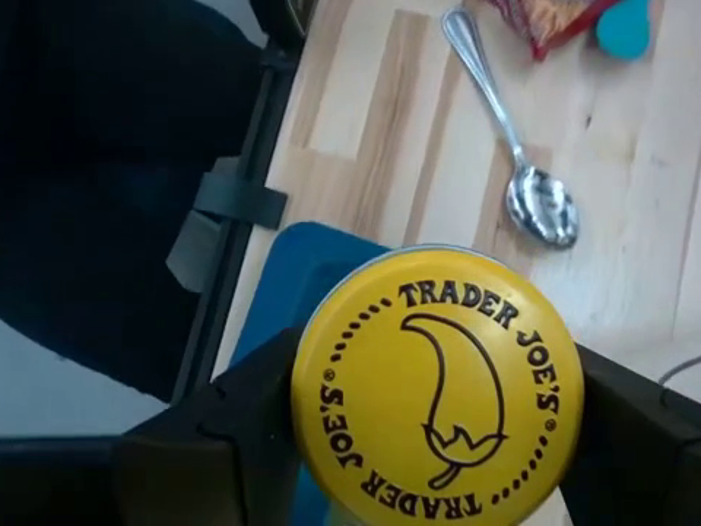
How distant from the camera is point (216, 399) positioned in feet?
0.23

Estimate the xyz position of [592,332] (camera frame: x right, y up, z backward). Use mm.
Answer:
(151, -43, -287)

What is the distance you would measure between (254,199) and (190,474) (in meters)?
0.27

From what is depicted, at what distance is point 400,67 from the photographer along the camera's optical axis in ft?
1.04

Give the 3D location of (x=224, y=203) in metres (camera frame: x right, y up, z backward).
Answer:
(-0.080, 0.038, -0.308)

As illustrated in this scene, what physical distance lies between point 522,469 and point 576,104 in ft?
0.97

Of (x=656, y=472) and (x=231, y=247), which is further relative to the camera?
(x=231, y=247)

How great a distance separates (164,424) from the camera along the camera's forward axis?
2.48 inches

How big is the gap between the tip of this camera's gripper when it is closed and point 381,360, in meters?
0.04

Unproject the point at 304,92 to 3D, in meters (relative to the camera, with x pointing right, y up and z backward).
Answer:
(-0.030, 0.115, -0.322)

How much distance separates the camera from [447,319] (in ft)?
0.25

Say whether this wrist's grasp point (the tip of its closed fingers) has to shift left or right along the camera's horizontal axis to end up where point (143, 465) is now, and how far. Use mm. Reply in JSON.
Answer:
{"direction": "left", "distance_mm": 35}

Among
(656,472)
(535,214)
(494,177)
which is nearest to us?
(656,472)

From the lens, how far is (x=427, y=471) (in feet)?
0.24

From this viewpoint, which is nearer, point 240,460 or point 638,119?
point 240,460

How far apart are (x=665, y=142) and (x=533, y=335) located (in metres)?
0.30

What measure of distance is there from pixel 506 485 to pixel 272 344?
48 millimetres

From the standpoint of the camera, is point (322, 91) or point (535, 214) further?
point (322, 91)

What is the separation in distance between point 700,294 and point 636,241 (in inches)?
2.01

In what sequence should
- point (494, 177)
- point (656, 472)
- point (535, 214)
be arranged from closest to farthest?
1. point (656, 472)
2. point (535, 214)
3. point (494, 177)

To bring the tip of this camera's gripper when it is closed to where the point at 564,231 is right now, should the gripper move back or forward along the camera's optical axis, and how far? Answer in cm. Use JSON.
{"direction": "forward", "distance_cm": 16.6}

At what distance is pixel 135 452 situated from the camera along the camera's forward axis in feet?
0.13

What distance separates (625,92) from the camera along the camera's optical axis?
303 millimetres

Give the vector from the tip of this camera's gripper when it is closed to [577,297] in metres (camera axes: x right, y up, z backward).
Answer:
(0.126, -0.003, -0.183)

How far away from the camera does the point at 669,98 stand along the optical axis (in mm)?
300

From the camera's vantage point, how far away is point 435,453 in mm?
74

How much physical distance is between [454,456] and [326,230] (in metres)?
0.18
